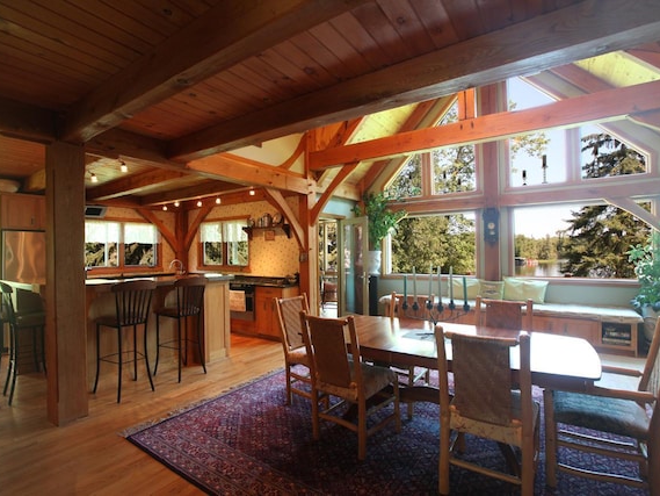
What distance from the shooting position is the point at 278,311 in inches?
122

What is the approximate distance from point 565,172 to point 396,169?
9.14 feet

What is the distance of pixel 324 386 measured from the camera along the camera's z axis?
2.47 metres

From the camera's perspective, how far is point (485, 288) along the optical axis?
5.94 metres

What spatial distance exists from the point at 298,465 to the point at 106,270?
260 inches

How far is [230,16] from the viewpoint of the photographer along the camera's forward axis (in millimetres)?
1492

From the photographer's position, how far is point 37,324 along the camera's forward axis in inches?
134

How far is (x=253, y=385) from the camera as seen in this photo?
3.53 meters

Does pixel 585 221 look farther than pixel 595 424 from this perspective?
Yes

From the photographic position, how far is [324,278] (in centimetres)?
841

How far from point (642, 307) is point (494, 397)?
14.0 ft

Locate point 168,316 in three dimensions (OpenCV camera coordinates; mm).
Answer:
(-1710, 723, 3676)

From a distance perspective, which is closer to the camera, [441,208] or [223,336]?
[223,336]

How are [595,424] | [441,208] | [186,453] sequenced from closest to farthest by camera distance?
[595,424] → [186,453] → [441,208]

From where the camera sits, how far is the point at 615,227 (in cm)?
543

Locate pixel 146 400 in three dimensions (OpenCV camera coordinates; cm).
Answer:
(-168, 139, 318)

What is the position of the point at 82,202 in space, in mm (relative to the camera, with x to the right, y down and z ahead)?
(-2025, -370, 2821)

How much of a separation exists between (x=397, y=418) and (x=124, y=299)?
2684 millimetres

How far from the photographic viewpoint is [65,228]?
272 cm

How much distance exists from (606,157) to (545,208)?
40.4 inches

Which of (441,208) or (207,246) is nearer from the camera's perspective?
(441,208)

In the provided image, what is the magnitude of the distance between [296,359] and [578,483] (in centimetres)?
198

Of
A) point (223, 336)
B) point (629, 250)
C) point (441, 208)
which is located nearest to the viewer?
point (223, 336)
